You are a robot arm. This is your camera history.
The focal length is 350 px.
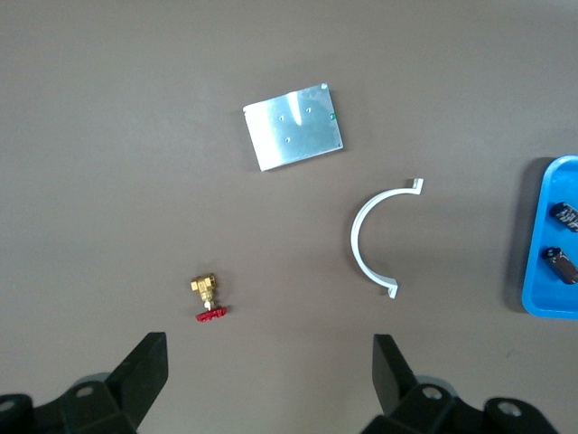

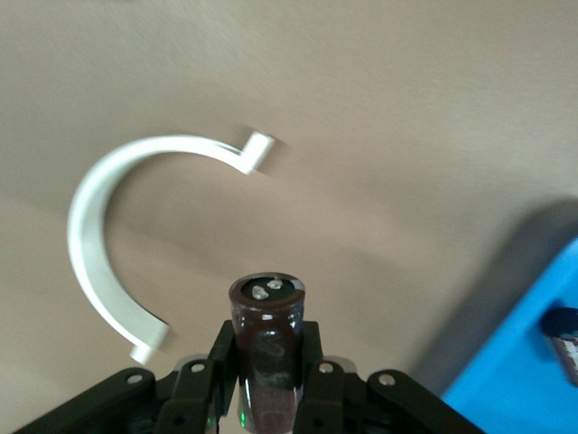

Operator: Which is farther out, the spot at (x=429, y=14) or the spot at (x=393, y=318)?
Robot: spot at (x=393, y=318)
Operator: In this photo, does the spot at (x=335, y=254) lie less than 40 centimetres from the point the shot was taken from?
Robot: yes
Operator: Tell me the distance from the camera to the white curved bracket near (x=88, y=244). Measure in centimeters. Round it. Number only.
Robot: 25
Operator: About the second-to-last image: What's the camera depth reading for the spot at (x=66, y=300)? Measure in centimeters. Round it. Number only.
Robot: 61
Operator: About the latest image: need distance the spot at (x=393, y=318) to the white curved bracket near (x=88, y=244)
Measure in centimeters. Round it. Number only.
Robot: 23
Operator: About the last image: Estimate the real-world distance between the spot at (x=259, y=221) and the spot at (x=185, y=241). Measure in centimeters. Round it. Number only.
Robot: 6
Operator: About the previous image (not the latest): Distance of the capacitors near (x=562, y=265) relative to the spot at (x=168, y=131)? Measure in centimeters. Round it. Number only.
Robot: 67
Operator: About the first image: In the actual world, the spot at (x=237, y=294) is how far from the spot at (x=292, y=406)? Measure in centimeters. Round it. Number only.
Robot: 23
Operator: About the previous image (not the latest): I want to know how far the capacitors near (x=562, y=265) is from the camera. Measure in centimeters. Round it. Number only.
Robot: 56
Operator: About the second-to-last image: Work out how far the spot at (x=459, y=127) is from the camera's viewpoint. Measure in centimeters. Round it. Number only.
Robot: 56
